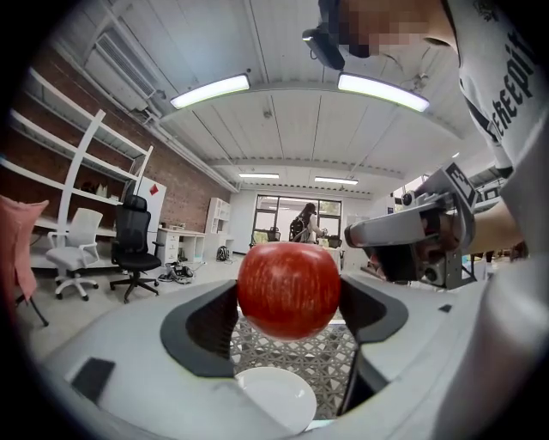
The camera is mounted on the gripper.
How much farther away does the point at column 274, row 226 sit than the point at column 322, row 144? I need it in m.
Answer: 2.14 m.
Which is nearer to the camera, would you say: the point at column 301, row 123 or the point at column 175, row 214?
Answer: The point at column 301, row 123.
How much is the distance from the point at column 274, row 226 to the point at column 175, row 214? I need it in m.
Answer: 2.88 m.
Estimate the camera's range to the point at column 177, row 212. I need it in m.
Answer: 2.24 m.
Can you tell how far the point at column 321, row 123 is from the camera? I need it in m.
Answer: 1.67 m.
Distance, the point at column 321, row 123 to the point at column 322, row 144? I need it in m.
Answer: 0.54 m.
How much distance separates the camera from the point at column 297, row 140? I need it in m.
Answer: 2.14 m.
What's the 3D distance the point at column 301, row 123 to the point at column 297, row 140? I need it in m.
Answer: 0.42 m.
